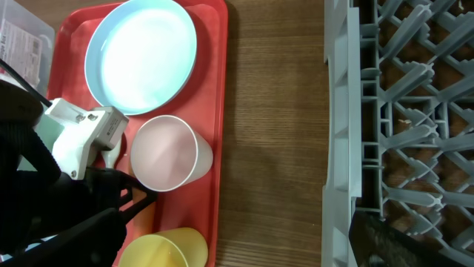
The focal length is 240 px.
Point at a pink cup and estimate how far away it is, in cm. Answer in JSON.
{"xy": [172, 151], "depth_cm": 31.0}
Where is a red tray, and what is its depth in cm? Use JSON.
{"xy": [187, 205], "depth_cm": 31.3}
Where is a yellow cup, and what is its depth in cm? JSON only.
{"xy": [180, 249], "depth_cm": 21.8}
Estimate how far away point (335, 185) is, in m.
0.227
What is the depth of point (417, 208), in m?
0.251
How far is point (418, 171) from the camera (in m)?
0.238
